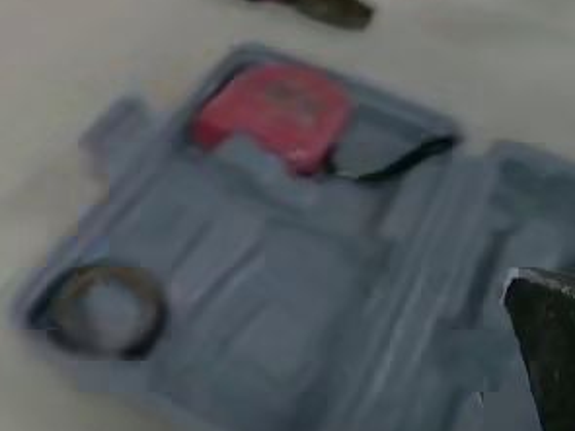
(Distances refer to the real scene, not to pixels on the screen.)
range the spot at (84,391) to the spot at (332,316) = 9.7 cm
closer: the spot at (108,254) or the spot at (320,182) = the spot at (108,254)
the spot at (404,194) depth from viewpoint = 33.5 cm
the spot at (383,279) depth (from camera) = 30.4 cm
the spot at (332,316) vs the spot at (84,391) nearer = the spot at (84,391)
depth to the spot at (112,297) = 27.8 cm
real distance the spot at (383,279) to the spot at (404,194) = 4.8 cm
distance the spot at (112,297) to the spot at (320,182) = 11.2 cm
